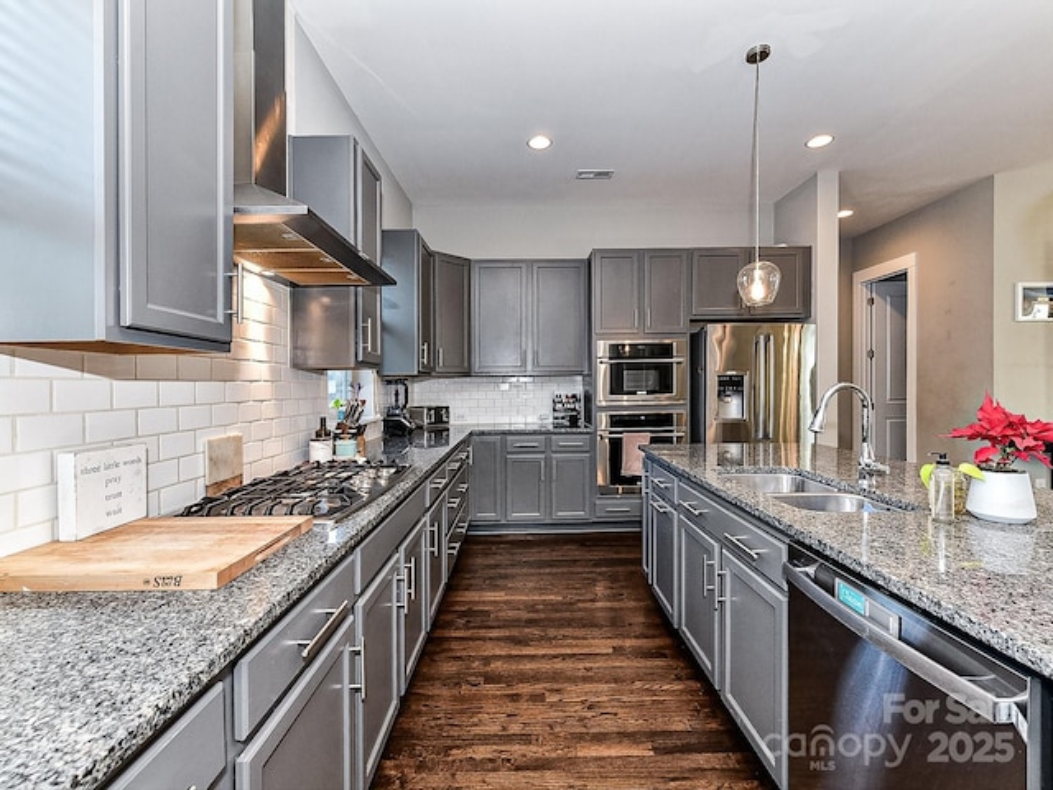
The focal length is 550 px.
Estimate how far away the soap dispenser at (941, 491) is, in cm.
145.6
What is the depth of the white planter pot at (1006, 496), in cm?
140.5
